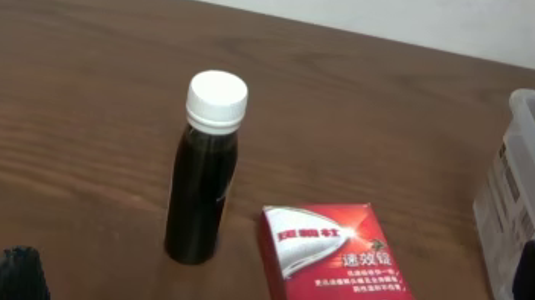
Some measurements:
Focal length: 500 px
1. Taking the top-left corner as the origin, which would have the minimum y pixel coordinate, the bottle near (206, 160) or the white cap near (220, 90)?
the white cap
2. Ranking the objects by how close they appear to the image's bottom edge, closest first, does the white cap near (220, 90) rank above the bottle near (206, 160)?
no
